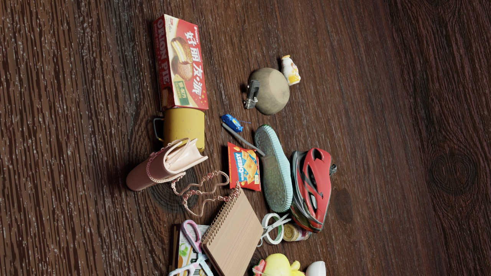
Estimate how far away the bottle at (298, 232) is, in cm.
114.3
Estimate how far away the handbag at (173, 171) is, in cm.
73.7
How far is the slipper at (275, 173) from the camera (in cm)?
108.7
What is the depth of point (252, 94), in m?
1.09
